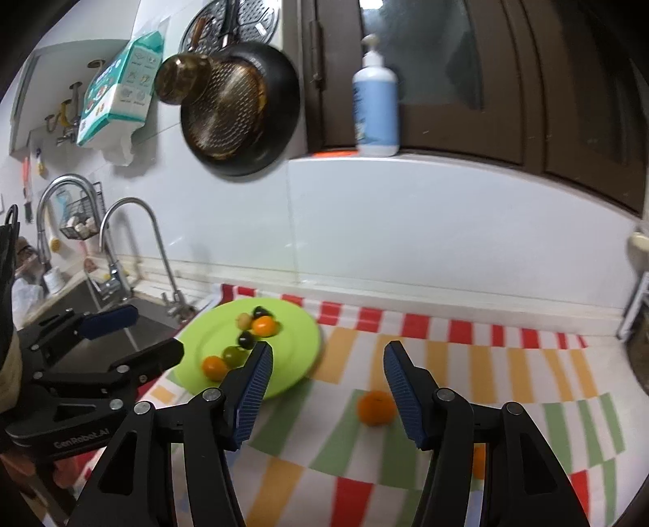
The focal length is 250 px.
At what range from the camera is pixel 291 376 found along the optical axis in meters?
0.284

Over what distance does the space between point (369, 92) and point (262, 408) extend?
1.376 ft

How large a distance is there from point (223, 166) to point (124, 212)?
438mm

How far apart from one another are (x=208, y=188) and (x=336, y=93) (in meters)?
0.277

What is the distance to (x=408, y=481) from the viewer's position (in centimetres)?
17.3

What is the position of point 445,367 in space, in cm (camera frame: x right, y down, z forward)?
(15.9, 12.0, 30.0)

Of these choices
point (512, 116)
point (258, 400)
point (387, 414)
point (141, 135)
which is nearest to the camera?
point (258, 400)

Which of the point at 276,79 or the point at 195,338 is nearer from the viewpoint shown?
the point at 276,79

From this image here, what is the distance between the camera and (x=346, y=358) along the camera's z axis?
33.2 centimetres

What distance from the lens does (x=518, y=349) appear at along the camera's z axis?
0.301 metres

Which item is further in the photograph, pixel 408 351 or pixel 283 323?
pixel 283 323

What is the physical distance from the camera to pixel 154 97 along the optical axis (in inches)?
12.41

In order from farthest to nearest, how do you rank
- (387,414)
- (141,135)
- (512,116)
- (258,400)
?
1. (141,135)
2. (512,116)
3. (387,414)
4. (258,400)

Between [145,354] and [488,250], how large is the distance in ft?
1.309

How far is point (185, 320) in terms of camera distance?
17.07 inches

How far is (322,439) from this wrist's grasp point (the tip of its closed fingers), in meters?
0.164

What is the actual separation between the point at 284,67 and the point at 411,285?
0.372m

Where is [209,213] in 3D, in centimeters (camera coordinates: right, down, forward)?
(-22.3, -12.4, 42.0)

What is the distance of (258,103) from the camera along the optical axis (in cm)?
25.7

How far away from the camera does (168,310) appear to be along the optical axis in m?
0.399

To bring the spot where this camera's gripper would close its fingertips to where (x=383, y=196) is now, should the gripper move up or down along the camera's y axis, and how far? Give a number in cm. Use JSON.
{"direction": "up", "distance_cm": 14.9}

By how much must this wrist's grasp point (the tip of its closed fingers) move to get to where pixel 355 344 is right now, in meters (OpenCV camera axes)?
(0.039, 0.058, 0.225)

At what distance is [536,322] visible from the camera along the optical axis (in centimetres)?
31.2

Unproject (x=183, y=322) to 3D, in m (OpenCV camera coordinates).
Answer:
(-0.286, 0.085, 0.431)

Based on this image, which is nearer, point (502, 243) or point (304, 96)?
point (502, 243)

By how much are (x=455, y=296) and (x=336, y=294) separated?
19.3cm

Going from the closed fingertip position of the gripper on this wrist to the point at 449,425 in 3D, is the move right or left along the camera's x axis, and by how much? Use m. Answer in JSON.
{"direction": "right", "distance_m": 0.035}
